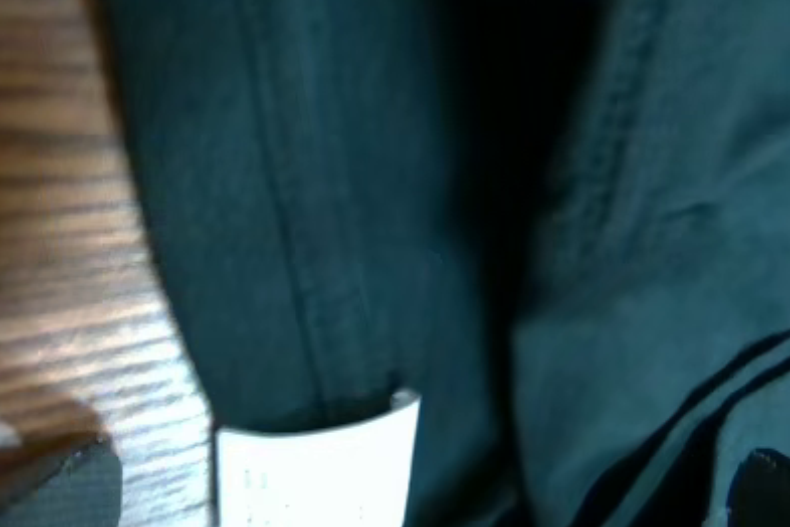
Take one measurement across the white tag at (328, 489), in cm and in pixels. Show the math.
Real size ≈ 3.2 cm
Opposite edges: (220, 512), (409, 472)
Size in the image = √((409 − 220)² + (512 − 472)²) = 193 px
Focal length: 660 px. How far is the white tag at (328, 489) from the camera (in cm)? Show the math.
Distance = focal length × real size ÷ size in the image = 660 × 3.2 ÷ 193 = 10.9 cm
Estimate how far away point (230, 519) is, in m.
0.11
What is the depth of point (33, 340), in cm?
8.5
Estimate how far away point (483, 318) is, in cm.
11.1
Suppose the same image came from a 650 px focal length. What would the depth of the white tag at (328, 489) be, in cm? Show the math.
Distance = focal length × real size ÷ size in the image = 650 × 3.2 ÷ 193 = 10.8 cm
